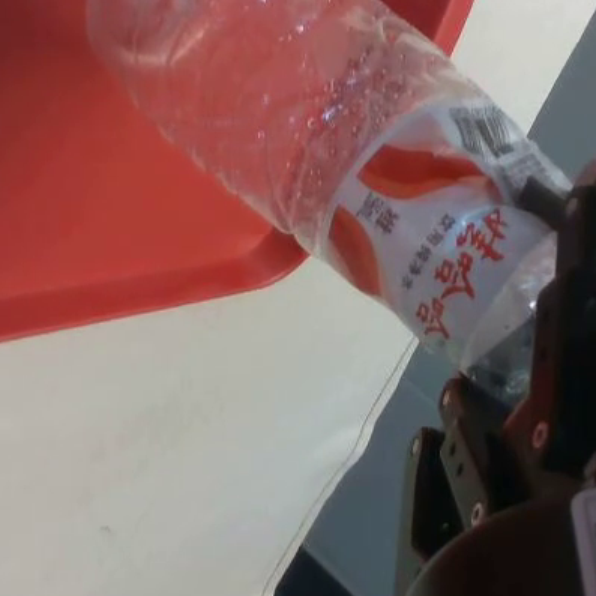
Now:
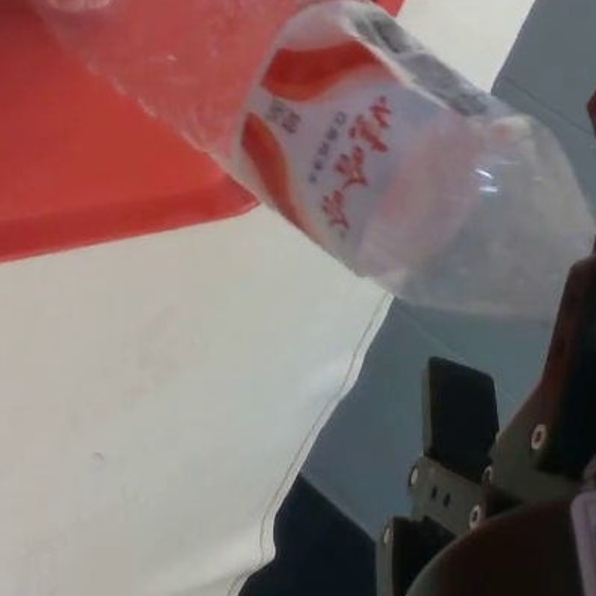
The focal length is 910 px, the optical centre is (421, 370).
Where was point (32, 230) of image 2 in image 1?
[54, 303]
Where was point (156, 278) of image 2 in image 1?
[176, 349]
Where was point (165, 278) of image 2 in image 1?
[185, 349]
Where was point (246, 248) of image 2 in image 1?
[268, 318]
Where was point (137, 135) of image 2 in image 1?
[168, 206]
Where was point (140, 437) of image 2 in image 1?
[146, 511]
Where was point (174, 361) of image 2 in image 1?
[187, 433]
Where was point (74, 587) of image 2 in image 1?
out of view
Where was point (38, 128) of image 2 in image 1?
[68, 198]
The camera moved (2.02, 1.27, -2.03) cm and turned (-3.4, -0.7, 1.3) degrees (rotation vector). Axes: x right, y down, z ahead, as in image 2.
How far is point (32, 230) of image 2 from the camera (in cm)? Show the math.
In image 1: (54, 303)
Lens distortion: small
Corrected for the turn = (54, 303) rotated by (3.4, 0.7, -1.3) degrees = (63, 257)
Shift in x = 63 − 32 = 31 px
Pixels from centre = 63 − 421 = -358 px
Depth = (focal length × move right − pixels from centre × move ahead) ÷ shift = (910 × 2.02 − (-358) × (-2.03)) ÷ 31 = (1838.2 − 726.74) ÷ 31 = 1111.46 ÷ 31 = 35.9 cm
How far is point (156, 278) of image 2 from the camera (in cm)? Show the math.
In image 1: (176, 349)
Lens distortion: small
Corrected for the turn = (176, 349) rotated by (3.4, 0.7, -1.3) degrees = (186, 300)
Shift in x = 186 − 156 = 30 px
Pixels from centre = 186 − 421 = -235 px
Depth = (focal length × move right − pixels from centre × move ahead) ÷ shift = (910 × 2.02 − (-235) × (-2.03)) ÷ 30 = (1838.2 − 477.05) ÷ 30 = 1361.15 ÷ 30 = 45.4 cm
